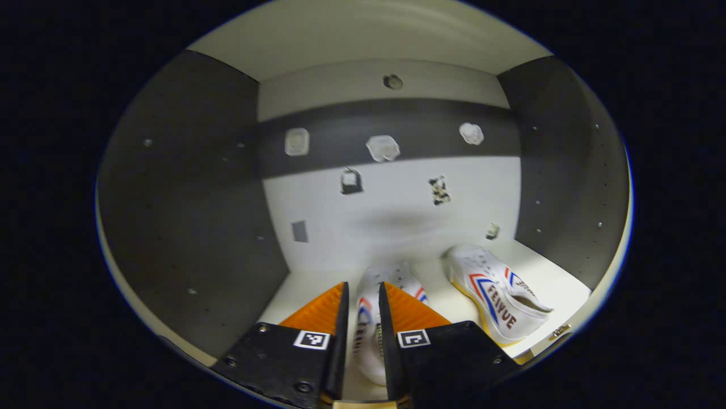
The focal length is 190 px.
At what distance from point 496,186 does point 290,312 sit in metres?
0.427

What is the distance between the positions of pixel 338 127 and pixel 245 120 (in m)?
0.153

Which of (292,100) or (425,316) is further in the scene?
(292,100)

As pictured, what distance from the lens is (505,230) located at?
0.989ft

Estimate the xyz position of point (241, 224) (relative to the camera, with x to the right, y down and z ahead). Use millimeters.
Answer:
(-163, 27, 204)

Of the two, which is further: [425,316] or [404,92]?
[404,92]

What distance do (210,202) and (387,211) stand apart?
25.2cm

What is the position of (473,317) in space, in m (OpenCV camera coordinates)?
(0.136, 0.154, 0.150)

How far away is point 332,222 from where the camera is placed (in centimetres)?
29.3

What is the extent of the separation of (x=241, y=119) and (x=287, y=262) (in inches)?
11.83

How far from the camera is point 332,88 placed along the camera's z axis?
8.90 inches

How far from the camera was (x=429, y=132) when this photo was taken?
0.249 metres

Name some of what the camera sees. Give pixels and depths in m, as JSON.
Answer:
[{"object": "cabinet shelf", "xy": [294, 289], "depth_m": 0.265}]

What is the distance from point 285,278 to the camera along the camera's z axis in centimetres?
29.5

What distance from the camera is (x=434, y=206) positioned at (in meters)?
0.287

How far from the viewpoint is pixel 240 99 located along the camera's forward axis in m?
0.182

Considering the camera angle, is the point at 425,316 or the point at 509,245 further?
the point at 509,245

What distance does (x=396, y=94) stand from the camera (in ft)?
0.753
